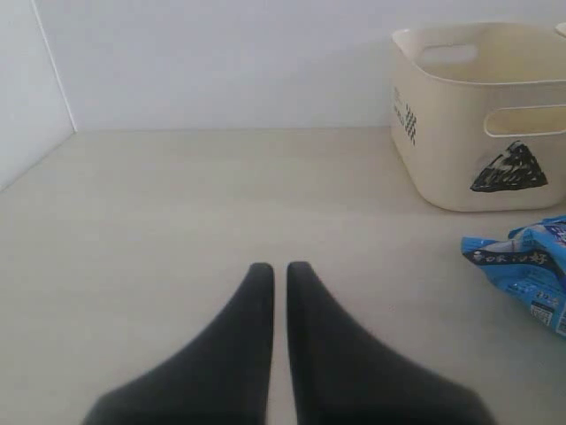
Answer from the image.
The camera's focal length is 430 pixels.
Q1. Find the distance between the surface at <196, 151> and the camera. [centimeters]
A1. Somewhere near 62 cm.

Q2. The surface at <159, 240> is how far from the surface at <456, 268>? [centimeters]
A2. Looks like 28 cm.

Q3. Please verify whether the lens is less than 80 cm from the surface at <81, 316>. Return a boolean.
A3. True

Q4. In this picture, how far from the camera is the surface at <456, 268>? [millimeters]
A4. Maybe 384 mm.

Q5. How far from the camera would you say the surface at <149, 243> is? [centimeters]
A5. Close to 44 cm.

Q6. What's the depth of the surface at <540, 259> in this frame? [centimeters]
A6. That's 29 cm.

